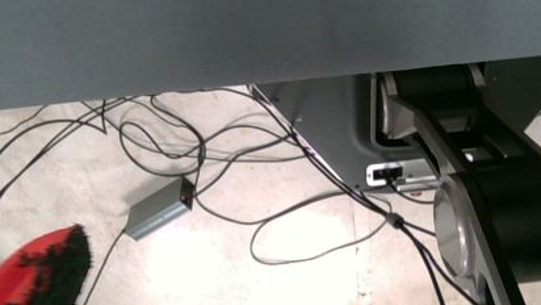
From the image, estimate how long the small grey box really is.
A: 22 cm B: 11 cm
A

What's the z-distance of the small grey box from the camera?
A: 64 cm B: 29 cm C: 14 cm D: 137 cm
D

